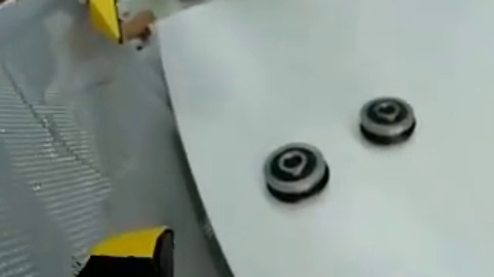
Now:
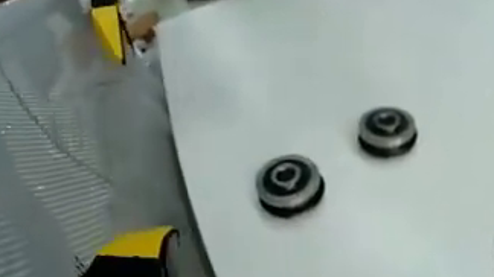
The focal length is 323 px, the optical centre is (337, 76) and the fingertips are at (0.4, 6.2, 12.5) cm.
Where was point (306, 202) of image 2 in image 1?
[311, 187]
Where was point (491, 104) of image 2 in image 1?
[485, 96]
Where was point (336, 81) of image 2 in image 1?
[335, 74]
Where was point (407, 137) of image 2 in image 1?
[407, 126]
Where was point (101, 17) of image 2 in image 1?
[99, 1]
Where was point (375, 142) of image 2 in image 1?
[377, 130]
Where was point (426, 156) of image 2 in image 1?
[424, 145]
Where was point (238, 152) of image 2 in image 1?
[244, 141]
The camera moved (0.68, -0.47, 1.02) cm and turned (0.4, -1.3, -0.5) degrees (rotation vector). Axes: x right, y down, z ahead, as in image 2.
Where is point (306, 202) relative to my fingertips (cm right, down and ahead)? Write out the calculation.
Match in image 1: (311, 187)
Lens distortion: too large to triangulate
Depth by eye: about 18.4 cm
Right of the camera: about -1.9 cm
Down from the camera: about 7.6 cm
Offset = (right, down, depth) - fingertips = (-1.9, 7.6, 18.4) - (0.4, 6.2, 12.5) = (-2.3, 1.4, 5.9) cm
Is that point where the fingertips would close? no
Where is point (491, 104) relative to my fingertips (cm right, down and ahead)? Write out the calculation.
Match in image 1: (485, 96)
Lens distortion: too large to triangulate
Depth by eye: about 26.6 cm
Right of the camera: about 13.8 cm
Down from the camera: about 2.5 cm
Offset = (right, down, depth) - fingertips = (13.8, 2.5, 26.6) - (0.4, 6.2, 12.5) = (13.4, -3.7, 14.1) cm
Is that point where the fingertips would close? no
